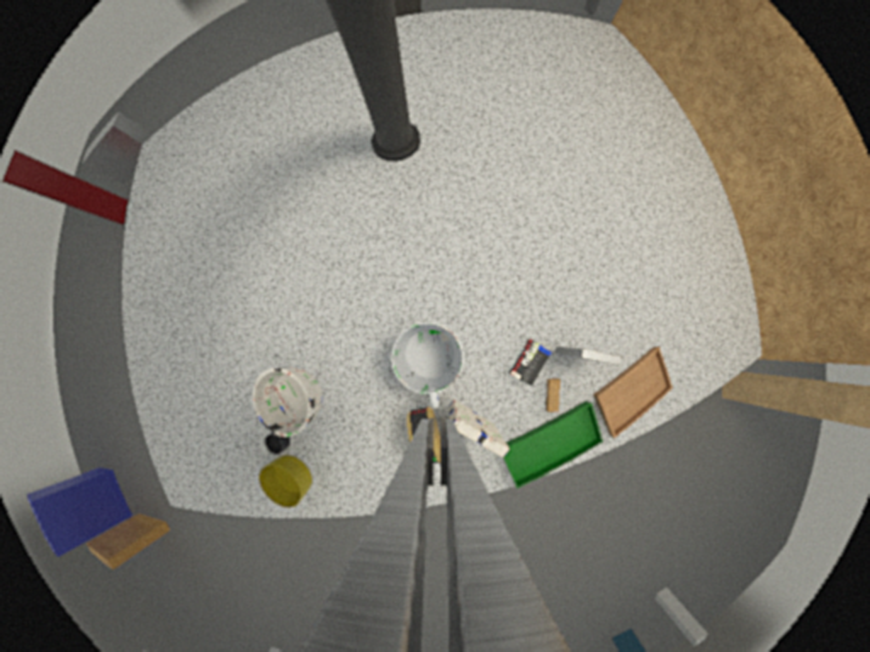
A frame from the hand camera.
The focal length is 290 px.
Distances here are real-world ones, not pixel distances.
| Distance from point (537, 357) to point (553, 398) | 0.072 metres |
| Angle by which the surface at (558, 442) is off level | 0 deg |
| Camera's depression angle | 88 deg |
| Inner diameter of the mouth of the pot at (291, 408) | 0.098 metres |
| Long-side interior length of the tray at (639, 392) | 0.152 metres |
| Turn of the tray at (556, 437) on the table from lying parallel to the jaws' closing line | 24 deg |
